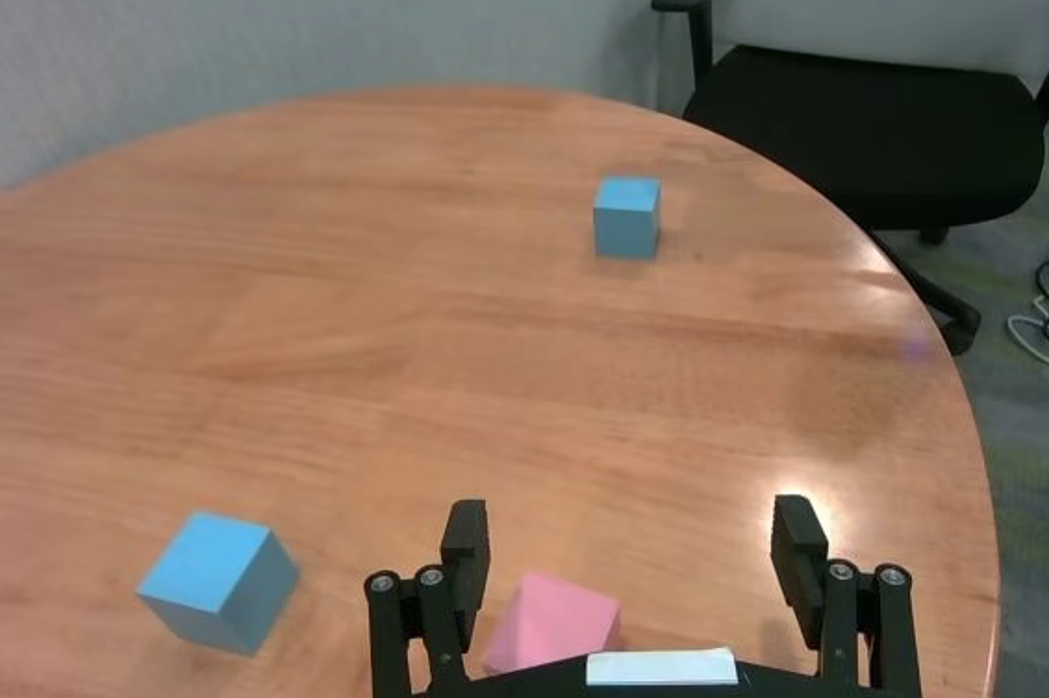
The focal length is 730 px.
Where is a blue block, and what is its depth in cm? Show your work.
Pixel: (219, 585)
Edges: (186, 638), (255, 524)
Size in pixels = √((255 - 186)² + (638 - 524)²) = 133 px
Real size ≈ 4.2 cm
Depth = focal length × real size / size in pixels = 730 × 4.2 / 133 = 23.1 cm
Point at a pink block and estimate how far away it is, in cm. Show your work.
Pixel: (558, 619)
Edges: (498, 626), (615, 600)
Size in pixels = √((615 - 498)² + (626 - 600)²) = 120 px
Real size ≈ 3.4 cm
Depth = focal length × real size / size in pixels = 730 × 3.4 / 120 = 20.7 cm
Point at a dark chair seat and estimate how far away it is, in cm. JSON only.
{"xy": [916, 147], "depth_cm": 105.9}
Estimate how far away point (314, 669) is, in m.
0.229
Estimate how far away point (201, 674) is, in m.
0.229
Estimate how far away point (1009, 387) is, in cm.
128.5
